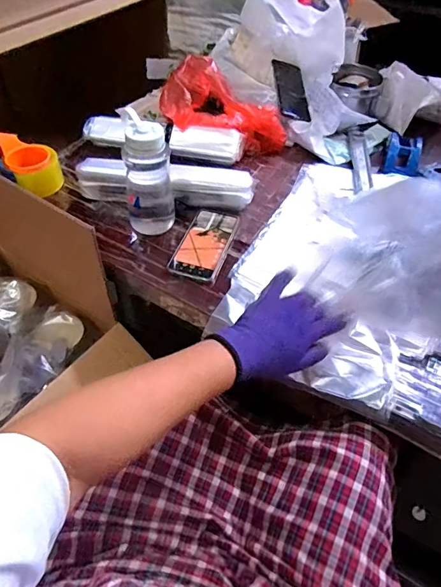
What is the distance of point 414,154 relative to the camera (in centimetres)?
86.2

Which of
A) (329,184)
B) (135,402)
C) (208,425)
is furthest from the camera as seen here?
(329,184)

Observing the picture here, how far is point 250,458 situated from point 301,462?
0.243ft

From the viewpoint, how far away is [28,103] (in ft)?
3.364

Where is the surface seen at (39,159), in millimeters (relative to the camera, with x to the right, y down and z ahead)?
(-338, -250, 767)

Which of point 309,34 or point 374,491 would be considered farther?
point 309,34

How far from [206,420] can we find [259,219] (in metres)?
0.383

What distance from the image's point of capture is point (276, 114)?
835 millimetres

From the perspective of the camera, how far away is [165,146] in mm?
625

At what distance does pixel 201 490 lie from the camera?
0.543m

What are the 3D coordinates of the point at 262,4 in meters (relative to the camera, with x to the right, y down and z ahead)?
(0.092, -0.628, 0.891)

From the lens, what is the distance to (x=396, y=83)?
94.9 centimetres

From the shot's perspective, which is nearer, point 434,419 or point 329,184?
point 434,419

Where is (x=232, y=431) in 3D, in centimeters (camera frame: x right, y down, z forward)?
(1.7, 19.4, 57.6)

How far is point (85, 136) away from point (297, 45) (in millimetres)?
503

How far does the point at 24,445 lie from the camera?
0.304 m

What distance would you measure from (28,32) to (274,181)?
2.120 ft

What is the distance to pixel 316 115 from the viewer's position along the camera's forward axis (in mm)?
913

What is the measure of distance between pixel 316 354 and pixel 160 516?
0.900 ft

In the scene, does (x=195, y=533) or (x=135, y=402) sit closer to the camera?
(x=135, y=402)

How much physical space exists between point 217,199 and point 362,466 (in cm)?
49.6

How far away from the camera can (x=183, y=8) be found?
159.4 cm

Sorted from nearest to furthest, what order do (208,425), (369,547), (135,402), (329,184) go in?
(135,402) < (369,547) < (208,425) < (329,184)
